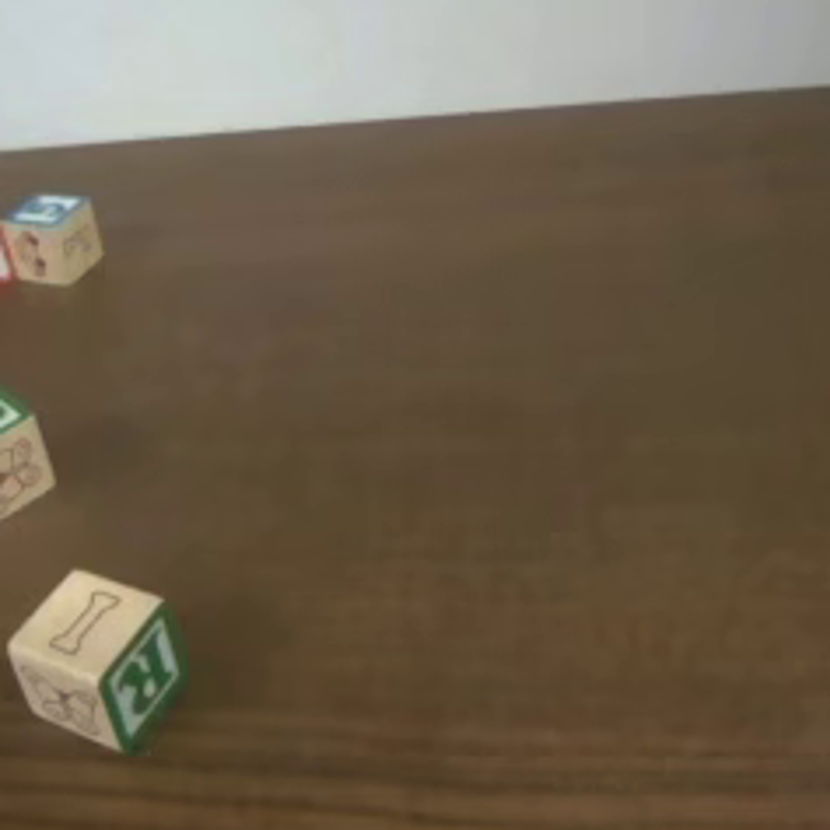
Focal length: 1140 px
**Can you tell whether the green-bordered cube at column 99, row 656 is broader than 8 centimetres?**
No

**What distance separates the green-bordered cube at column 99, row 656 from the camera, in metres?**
Roughly 0.282 metres.

